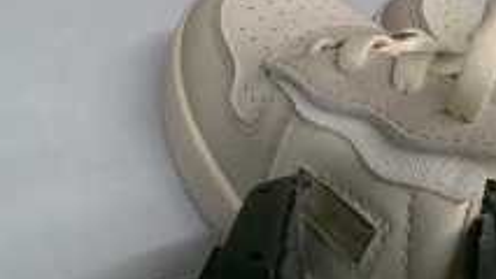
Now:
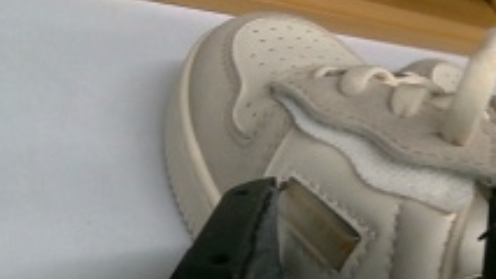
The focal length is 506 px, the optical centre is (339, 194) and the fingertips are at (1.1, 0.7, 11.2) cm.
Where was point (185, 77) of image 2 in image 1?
[176, 59]
